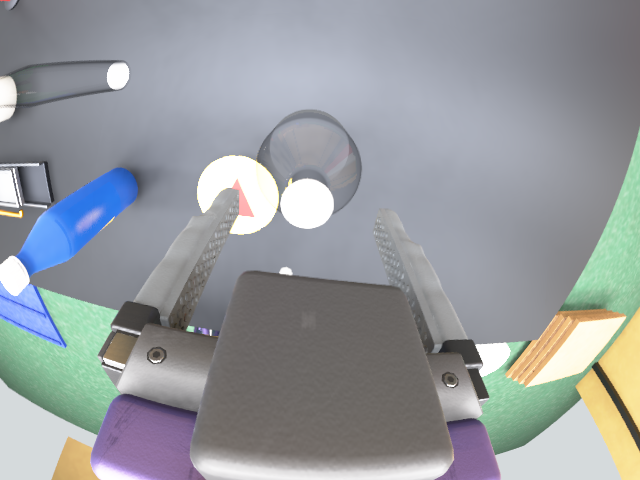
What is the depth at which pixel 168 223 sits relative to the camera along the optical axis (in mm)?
363

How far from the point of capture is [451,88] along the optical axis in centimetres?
28.5

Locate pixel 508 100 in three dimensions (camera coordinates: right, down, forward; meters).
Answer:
(0.241, -0.178, 0.287)

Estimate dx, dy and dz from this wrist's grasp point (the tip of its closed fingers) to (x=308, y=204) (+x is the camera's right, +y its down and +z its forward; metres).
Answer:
(0.000, -0.004, 0.006)

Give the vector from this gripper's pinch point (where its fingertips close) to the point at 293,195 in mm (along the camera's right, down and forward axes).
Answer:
(-9, -9, 3)

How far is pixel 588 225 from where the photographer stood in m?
0.38

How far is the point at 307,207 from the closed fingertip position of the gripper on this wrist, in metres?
0.008

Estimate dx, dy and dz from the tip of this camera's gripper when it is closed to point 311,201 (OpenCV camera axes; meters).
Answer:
(0.002, -0.006, 0.005)

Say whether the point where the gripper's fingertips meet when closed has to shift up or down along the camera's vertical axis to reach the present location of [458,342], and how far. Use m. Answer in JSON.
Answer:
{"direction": "down", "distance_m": 0.049}

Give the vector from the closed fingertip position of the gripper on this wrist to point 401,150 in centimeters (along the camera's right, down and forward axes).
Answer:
(10.3, -8.9, 15.7)

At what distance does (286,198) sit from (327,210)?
2.6 cm

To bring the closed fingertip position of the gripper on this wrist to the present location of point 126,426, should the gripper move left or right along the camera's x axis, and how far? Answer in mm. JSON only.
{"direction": "left", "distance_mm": 28}

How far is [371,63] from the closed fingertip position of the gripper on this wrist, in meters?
0.21

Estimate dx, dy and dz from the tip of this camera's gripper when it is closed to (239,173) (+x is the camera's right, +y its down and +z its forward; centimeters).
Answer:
(-8.9, -6.2, 16.3)

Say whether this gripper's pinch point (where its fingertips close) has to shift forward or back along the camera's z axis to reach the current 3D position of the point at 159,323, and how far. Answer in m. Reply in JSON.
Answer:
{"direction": "back", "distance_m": 0.094}

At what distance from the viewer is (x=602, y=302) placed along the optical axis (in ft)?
5.72

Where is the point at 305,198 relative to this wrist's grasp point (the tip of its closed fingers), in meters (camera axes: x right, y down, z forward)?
(-0.002, -0.008, 0.004)

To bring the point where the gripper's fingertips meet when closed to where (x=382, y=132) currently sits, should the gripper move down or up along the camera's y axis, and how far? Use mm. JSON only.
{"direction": "up", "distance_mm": 107}

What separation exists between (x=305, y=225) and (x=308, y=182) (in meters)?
0.03

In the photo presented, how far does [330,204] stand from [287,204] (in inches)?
1.02
